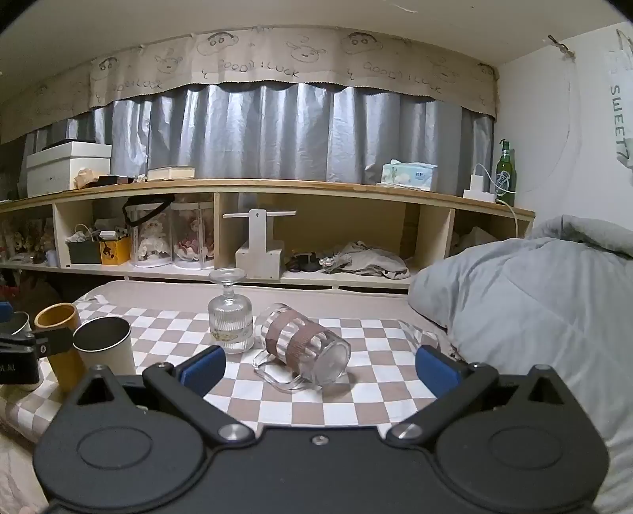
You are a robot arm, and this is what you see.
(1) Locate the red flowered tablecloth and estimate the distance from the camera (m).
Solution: I'd need a view that shows the red flowered tablecloth, and this one doesn't.
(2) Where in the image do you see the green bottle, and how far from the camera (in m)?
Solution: (505, 172), 0.909 metres
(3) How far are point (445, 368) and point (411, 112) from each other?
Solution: 1.182 metres
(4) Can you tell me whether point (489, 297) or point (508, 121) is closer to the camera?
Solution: point (489, 297)
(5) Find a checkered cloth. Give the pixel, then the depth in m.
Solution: (356, 399), 0.363 metres
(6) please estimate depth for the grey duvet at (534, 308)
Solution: 0.419 metres
